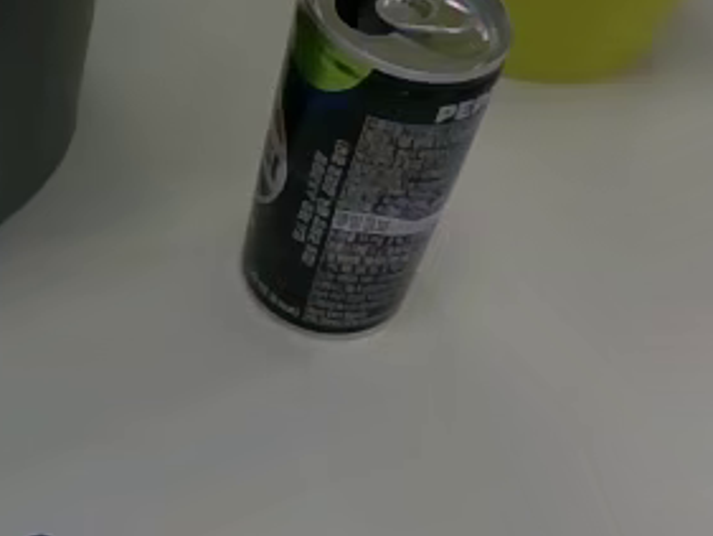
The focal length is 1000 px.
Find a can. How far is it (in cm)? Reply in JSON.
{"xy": [384, 82], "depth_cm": 22.6}
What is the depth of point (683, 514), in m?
0.30
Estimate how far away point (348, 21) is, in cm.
23.2
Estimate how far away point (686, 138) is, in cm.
41.9
